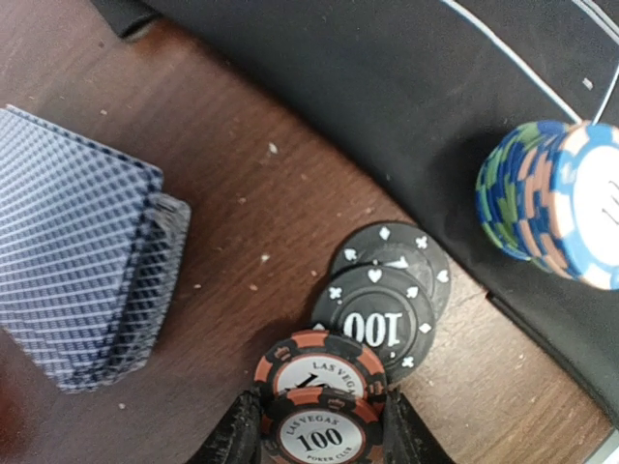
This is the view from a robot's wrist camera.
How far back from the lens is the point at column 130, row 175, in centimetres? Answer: 7.2 centimetres
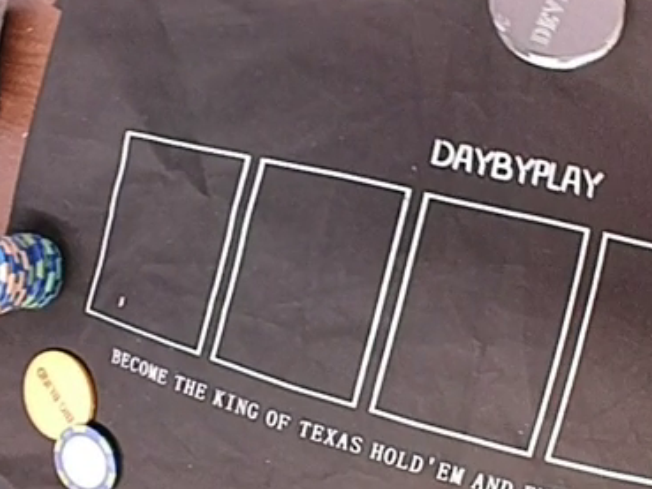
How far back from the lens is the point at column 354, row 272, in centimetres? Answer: 25.5 centimetres
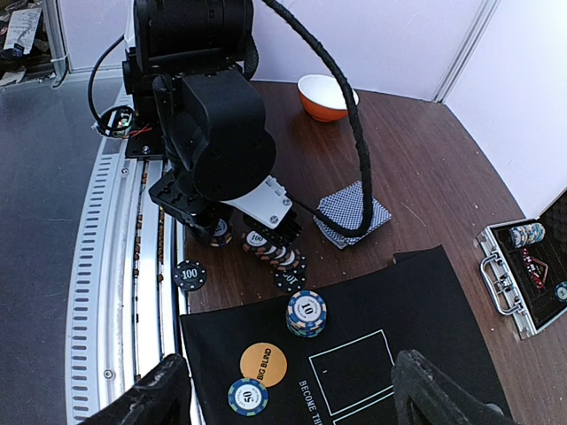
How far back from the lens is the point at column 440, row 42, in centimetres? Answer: 65.3 centimetres
